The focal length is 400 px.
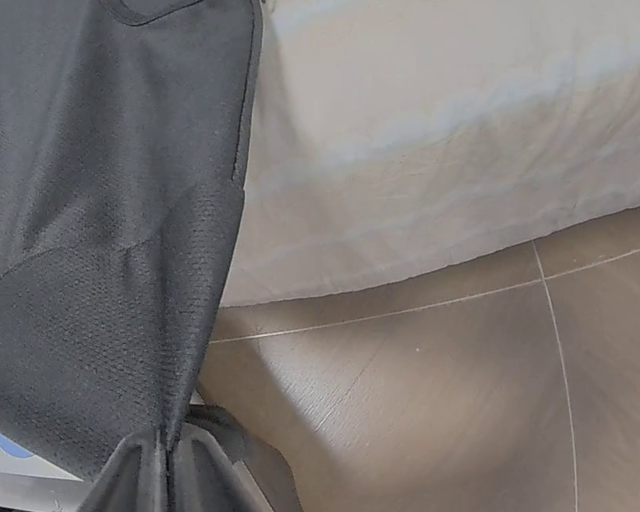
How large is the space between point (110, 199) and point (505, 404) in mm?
543

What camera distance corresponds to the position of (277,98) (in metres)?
0.181

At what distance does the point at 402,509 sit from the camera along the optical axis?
49.9 centimetres

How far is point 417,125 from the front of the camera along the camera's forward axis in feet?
0.616

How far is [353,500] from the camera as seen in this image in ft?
1.664

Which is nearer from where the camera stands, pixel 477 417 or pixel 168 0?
pixel 168 0

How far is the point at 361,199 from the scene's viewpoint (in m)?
0.226

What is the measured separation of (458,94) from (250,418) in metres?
0.500

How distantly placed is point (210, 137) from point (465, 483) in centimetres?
54.0

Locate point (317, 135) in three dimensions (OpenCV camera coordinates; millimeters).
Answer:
(1, -54, 186)

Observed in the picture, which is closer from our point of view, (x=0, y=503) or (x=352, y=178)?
(x=352, y=178)

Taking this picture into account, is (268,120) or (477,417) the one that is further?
(477,417)

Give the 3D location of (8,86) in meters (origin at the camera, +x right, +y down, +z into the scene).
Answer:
(-0.198, -0.116, 0.198)

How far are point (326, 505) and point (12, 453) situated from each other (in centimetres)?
39.3

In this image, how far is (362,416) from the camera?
0.536 metres

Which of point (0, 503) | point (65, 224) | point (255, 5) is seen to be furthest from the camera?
point (0, 503)

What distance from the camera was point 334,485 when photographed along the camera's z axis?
51.5cm

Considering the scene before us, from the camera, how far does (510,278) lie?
1.880 ft

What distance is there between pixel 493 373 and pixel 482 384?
0.020 metres

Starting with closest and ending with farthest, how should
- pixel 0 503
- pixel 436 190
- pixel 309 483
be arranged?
pixel 436 190
pixel 0 503
pixel 309 483

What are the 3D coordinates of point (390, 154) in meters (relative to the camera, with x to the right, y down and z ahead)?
(0.035, -0.047, 0.196)

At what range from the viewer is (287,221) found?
229 millimetres

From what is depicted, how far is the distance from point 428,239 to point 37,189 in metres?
0.255
